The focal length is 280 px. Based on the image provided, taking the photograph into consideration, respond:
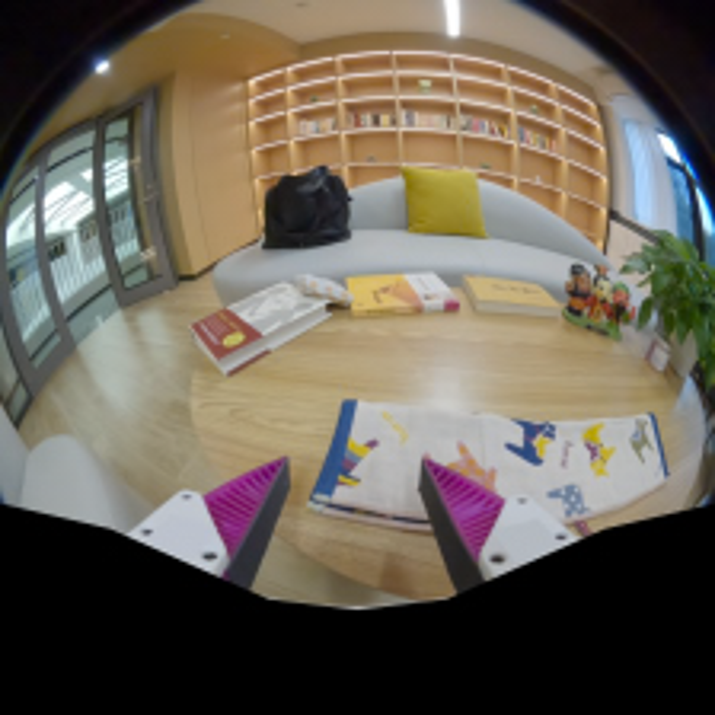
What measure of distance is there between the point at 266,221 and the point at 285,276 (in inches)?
13.90

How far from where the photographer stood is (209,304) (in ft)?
5.55

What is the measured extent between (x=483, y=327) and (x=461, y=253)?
645 millimetres

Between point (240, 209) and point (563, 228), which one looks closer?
point (563, 228)

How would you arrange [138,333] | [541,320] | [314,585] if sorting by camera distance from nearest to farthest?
[541,320], [314,585], [138,333]

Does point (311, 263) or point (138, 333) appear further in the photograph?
point (138, 333)

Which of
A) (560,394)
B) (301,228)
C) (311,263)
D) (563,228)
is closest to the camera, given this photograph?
(560,394)

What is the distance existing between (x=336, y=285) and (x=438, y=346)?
0.22m

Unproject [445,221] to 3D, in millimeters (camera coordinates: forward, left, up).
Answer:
(1199, -424, 654)

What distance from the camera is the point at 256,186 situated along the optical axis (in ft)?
8.46

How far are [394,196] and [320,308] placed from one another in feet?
3.62

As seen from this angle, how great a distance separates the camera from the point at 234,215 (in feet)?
7.92

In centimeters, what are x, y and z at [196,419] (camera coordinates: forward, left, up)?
(31.0, 20.8, -8.1)

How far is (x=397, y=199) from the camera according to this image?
125.8 cm

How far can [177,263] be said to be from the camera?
2.04m

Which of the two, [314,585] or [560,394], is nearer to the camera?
[560,394]

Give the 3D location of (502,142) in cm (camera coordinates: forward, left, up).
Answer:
(178.5, -140.6, 208.4)

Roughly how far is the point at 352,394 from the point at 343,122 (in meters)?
2.93

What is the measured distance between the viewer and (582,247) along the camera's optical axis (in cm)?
111.6

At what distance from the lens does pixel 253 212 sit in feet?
8.83

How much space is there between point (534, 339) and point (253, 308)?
1.640 feet

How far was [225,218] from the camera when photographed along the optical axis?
2.29 metres

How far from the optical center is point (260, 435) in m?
0.29
